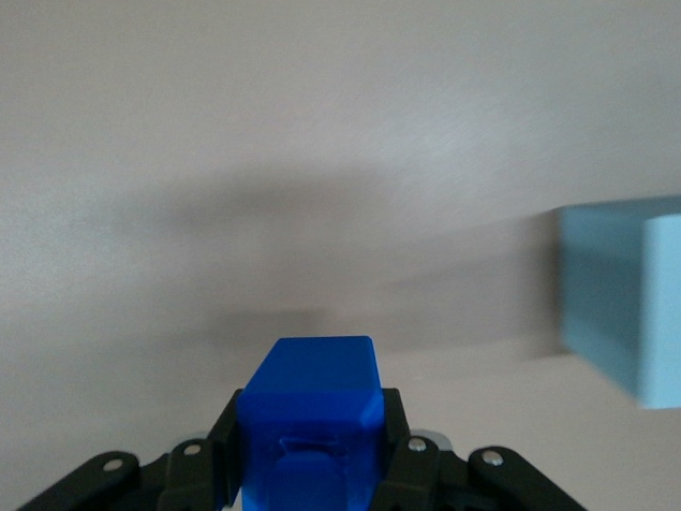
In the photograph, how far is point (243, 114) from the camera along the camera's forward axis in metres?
0.25

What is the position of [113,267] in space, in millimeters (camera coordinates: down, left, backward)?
(8, 146, -266)

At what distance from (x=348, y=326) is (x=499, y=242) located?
0.11 meters

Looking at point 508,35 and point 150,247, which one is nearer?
point 508,35

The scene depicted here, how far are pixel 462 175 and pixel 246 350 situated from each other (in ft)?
0.58

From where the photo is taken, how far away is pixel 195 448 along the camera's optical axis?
108 millimetres

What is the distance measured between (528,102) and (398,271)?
0.13m

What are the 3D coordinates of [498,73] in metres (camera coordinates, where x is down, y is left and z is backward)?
(-0.108, -0.093, -0.242)

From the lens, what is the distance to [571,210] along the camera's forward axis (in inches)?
9.48

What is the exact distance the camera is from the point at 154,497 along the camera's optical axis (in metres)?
0.08

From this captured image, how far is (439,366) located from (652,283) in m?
0.13

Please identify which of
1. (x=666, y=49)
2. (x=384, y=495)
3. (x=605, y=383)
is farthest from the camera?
(x=605, y=383)

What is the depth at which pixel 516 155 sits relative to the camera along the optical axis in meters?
0.25

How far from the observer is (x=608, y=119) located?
24.4cm

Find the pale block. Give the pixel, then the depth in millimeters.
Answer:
[625, 300], 195 millimeters

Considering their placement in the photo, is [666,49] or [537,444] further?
[537,444]

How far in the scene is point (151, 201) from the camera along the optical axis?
0.849 ft

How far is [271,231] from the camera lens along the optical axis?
0.853 ft
